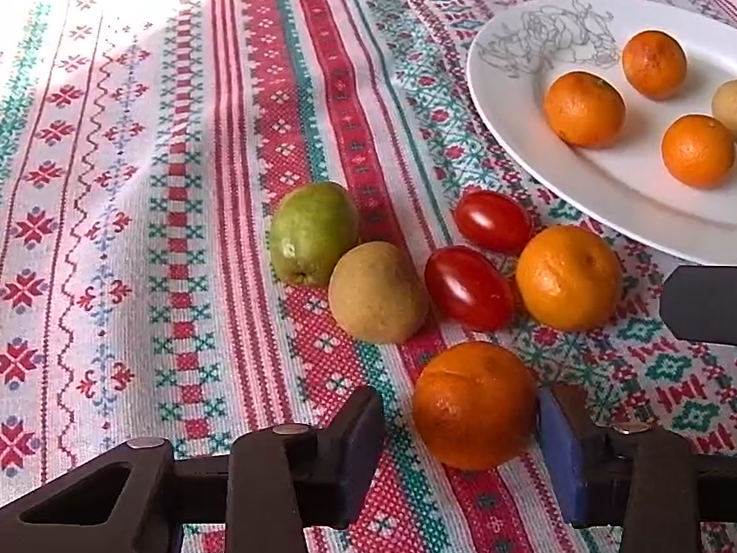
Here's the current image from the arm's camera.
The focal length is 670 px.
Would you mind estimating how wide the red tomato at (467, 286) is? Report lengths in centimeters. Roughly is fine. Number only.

2

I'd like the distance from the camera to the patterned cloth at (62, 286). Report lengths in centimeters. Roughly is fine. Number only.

18

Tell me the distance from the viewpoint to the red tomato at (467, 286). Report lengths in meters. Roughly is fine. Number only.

0.19

